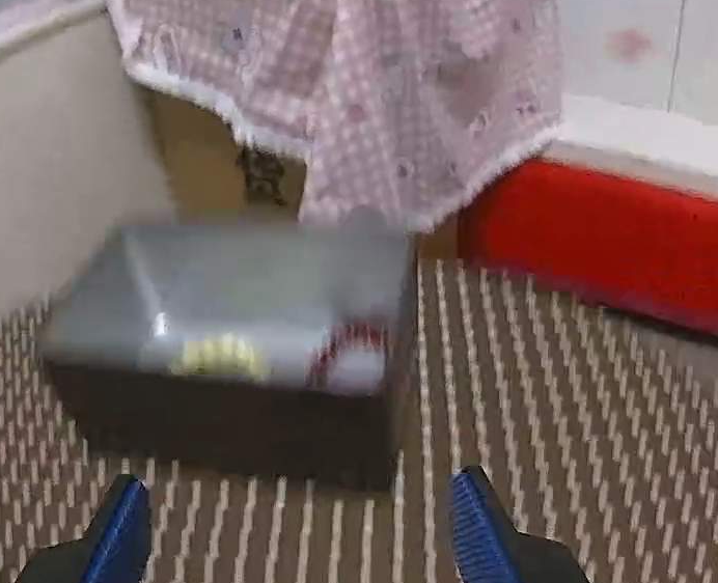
Input: Looking at this photo, what's the depth of pixel (696, 238)? Measure in inches. Roughly is fine. Tell me briefly.
Output: Pixel (696, 238) has a depth from the camera of 44 inches.
Input: Looking at this photo, what's the depth of pixel (671, 573)? Measure in inches. Roughly is fine. Tell me briefly.
Output: Pixel (671, 573) has a depth from the camera of 8 inches.
Input: Looking at this photo, what's the depth of pixel (598, 92)? Measure in inches. Roughly is fine. Tell me briefly.
Output: Pixel (598, 92) has a depth from the camera of 55 inches.
Input: Looking at this photo, what's the depth of pixel (324, 536)? Measure in inches. Roughly is fine. Tell me briefly.
Output: Pixel (324, 536) has a depth from the camera of 9 inches.
Input: Looking at this photo, what's the depth of pixel (51, 422)? Measure in inches. Roughly is fine. Tell me briefly.
Output: Pixel (51, 422) has a depth from the camera of 11 inches.
